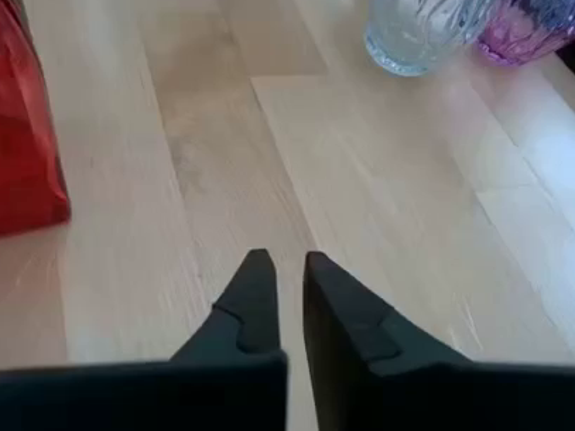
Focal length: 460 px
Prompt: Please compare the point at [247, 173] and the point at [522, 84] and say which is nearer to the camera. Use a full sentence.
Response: Between the point at [247, 173] and the point at [522, 84], the one closer to the camera is the point at [247, 173].

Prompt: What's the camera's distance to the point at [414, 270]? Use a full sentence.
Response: From the lens, the point at [414, 270] is about 19.0 centimeters away.

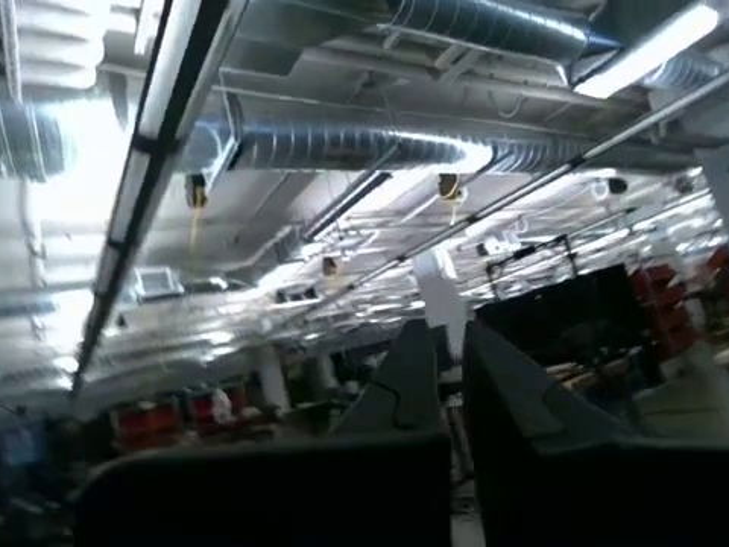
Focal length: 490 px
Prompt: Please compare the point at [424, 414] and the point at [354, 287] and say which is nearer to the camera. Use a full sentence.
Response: Between the point at [424, 414] and the point at [354, 287], the one closer to the camera is the point at [424, 414].

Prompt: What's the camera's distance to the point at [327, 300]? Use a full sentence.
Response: From the lens, the point at [327, 300] is about 466.2 centimeters away.

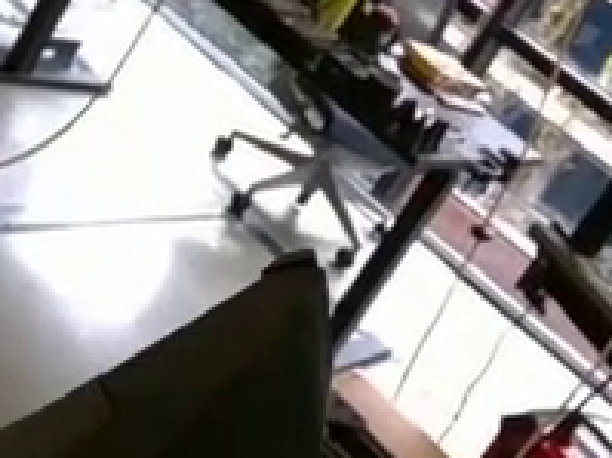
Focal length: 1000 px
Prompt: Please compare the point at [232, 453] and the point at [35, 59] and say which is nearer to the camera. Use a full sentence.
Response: Between the point at [232, 453] and the point at [35, 59], the one closer to the camera is the point at [232, 453].

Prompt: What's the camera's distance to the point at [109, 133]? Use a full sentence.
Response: From the lens, the point at [109, 133] is about 337.9 centimeters away.

